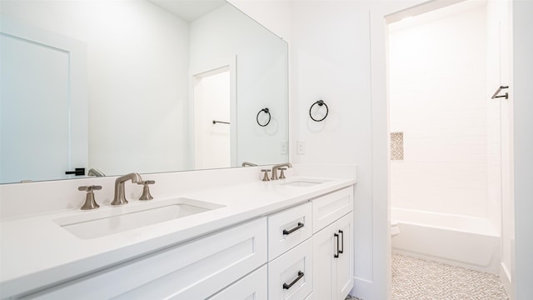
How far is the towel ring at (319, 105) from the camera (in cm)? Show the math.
Endpoints: (319, 99), (319, 122)
True size ~ 17.4 cm
Size in pixels = 122 - 99 = 23 px
Focal length ~ 240 px
Depth = focal length * true size / size in pixels = 240 * 17.4 / 23 = 181.6 cm
